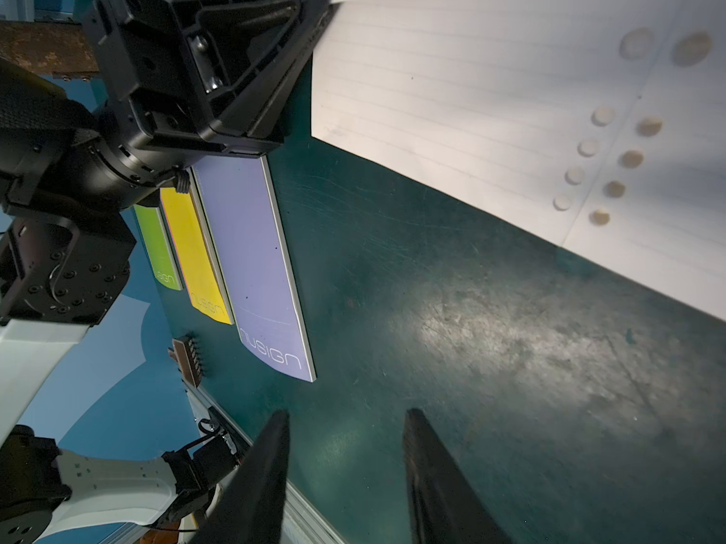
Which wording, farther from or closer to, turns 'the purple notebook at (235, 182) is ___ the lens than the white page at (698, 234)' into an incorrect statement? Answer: closer to
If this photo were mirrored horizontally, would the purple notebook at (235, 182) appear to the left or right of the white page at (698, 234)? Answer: right
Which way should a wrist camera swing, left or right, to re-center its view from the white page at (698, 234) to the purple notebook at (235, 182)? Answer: left
